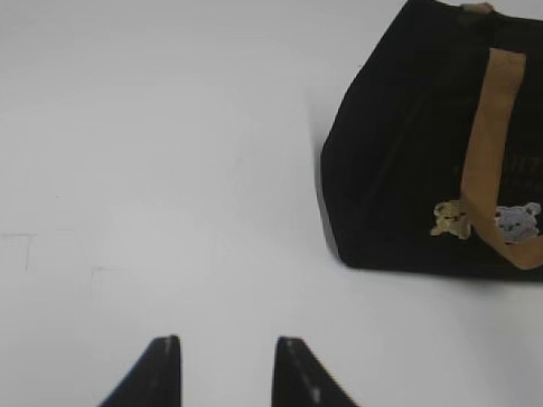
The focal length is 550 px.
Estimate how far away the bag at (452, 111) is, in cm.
39.3
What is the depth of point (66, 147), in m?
0.47
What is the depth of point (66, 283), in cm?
37.9
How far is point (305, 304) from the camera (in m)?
0.39
